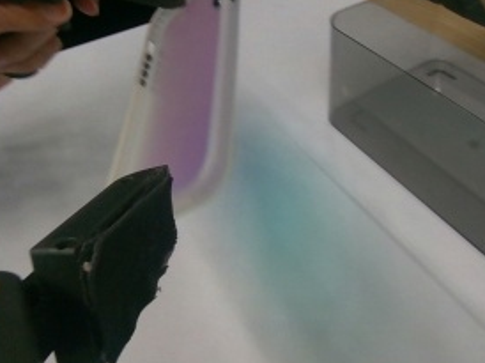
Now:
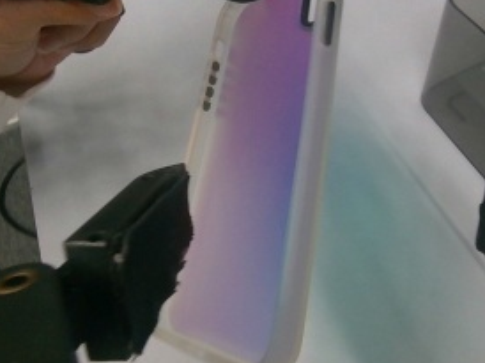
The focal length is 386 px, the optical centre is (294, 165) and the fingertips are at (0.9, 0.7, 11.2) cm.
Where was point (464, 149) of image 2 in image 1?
[370, 153]
